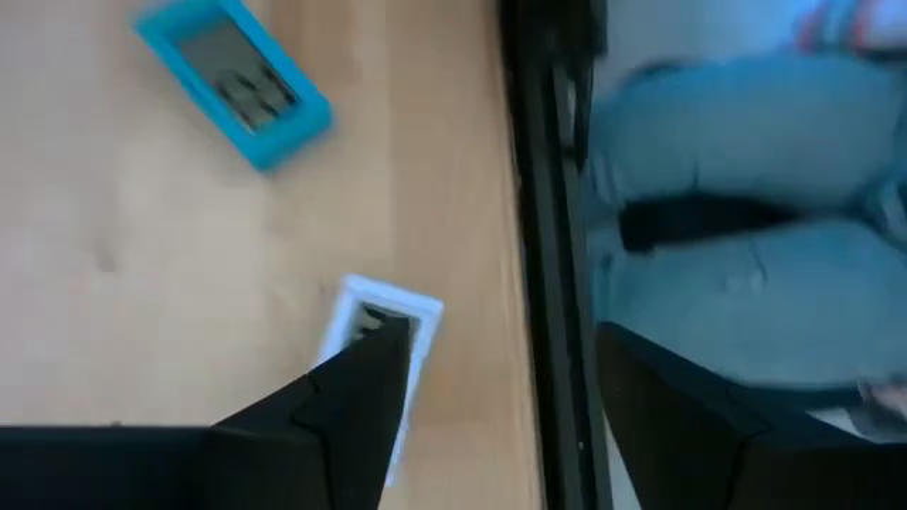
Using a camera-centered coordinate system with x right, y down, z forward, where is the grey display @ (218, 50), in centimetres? -8.5, -7.5, 16.2
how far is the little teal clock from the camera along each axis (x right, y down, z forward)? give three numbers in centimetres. -7.6, -6.4, 16.2
